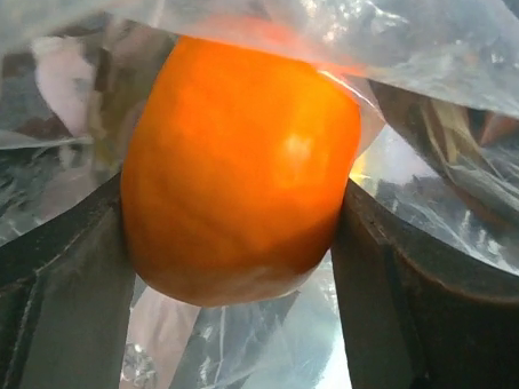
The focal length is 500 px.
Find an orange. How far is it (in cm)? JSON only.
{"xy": [246, 134], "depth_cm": 11.1}
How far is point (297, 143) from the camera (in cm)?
11.2
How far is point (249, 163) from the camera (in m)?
0.109
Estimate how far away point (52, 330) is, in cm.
7.4
